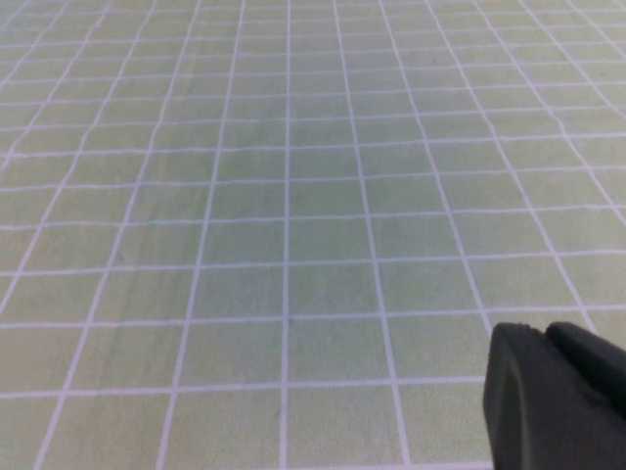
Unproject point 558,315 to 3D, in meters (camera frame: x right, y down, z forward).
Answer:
(0.125, 0.037, 0.298)

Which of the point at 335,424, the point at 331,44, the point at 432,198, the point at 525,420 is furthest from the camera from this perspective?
the point at 331,44

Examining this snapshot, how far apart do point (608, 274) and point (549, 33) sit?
1.066 feet

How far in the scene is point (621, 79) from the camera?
483 millimetres

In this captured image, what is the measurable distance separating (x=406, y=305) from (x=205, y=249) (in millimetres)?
118

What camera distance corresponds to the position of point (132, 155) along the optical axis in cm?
41.3

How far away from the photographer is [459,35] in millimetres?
556

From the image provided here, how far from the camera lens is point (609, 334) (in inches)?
11.36

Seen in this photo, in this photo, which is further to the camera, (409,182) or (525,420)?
(409,182)

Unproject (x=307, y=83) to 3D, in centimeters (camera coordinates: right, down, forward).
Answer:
(-0.1, -13.2, 49.0)

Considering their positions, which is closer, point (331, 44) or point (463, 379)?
point (463, 379)

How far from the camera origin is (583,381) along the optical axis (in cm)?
9.0

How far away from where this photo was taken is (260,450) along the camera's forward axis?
247mm

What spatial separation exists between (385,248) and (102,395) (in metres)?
0.167

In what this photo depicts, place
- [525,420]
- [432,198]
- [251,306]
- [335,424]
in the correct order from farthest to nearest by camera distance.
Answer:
[432,198] > [251,306] > [335,424] > [525,420]

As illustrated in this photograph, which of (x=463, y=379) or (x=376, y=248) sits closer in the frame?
(x=463, y=379)

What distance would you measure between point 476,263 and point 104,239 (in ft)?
0.700

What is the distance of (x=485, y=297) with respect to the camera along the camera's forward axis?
1.012 feet

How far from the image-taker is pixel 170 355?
0.283 m

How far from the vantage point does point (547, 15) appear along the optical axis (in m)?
0.589

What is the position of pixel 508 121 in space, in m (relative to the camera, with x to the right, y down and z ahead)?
(0.146, -0.089, 0.438)

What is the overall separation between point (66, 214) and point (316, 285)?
6.49 inches

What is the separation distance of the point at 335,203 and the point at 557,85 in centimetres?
23.6
